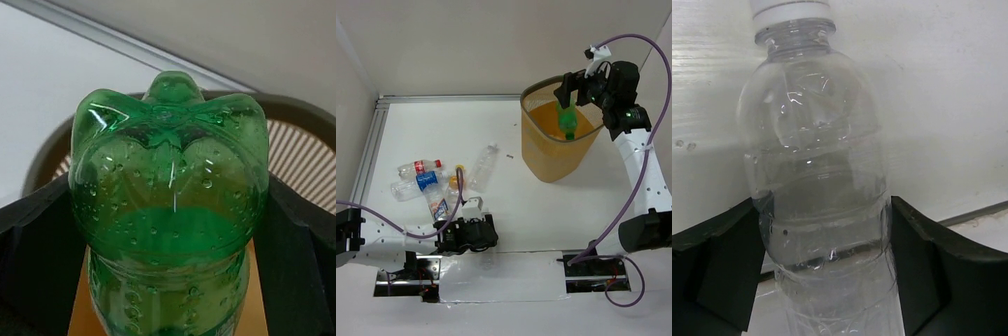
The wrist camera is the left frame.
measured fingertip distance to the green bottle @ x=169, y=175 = 43 mm.
